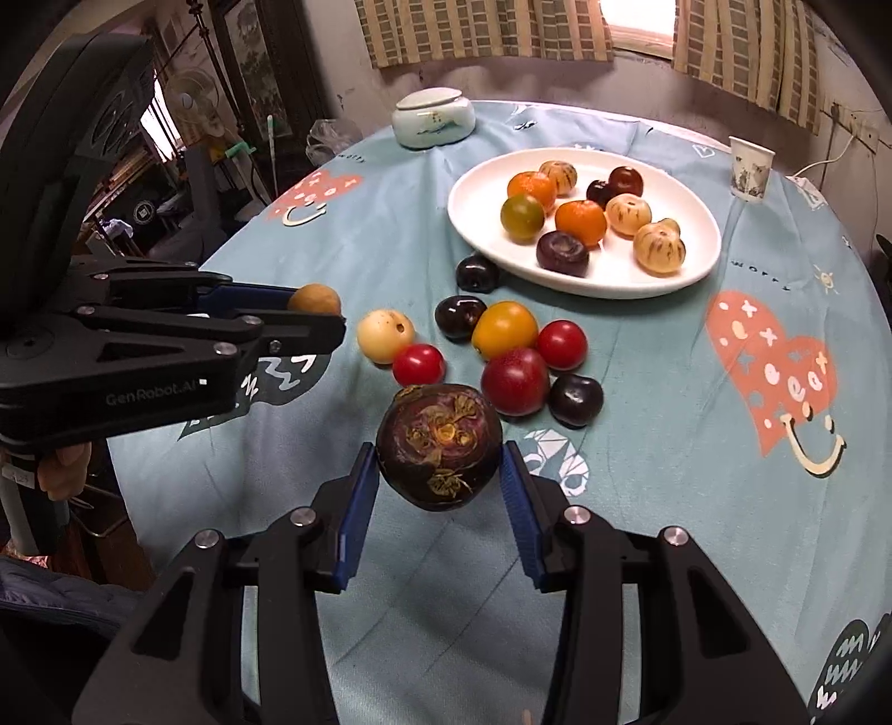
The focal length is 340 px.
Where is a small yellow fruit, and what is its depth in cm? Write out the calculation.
Location: (385, 333)
Opposite edges: (363, 354), (403, 314)
Size in pixels = √((403 − 363)² + (354 − 314)²) = 57 px
True size ≈ 3.7 cm
Distance from the camera = focal length × true size ÷ size in pixels = 340 × 3.7 ÷ 57 = 22.1 cm
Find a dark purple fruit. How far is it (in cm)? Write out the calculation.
Location: (438, 444)
Opposite edges: (439, 384), (439, 510)
Size in pixels = 510 − 384 = 126 px
True size ≈ 4.3 cm
Distance from the camera = focal length × true size ÷ size in pixels = 340 × 4.3 ÷ 126 = 11.6 cm
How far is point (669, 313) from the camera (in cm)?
21.2
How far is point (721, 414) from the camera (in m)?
0.165
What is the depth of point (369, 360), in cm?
24.1
